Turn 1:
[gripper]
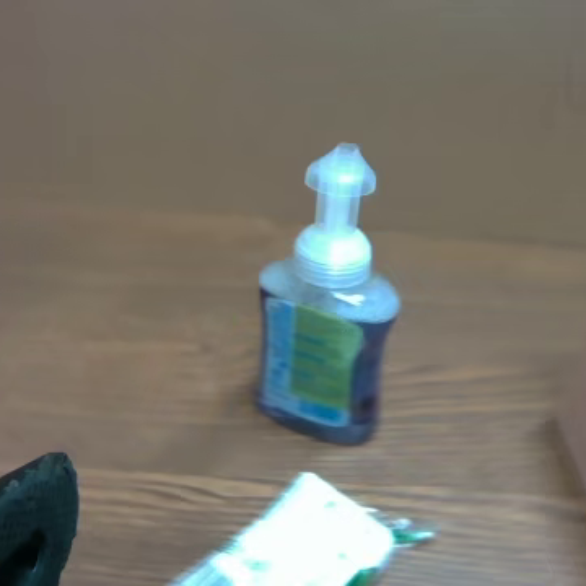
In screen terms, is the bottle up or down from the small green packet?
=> up
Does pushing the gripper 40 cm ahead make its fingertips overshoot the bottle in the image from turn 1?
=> yes
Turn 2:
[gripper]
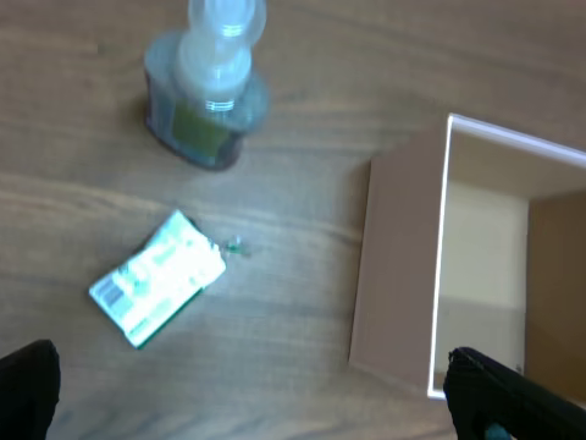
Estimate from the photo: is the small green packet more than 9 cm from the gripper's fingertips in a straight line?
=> yes
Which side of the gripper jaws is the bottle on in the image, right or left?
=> left
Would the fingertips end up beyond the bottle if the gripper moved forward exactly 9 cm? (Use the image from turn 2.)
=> no
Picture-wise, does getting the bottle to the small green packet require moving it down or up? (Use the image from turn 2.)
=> down
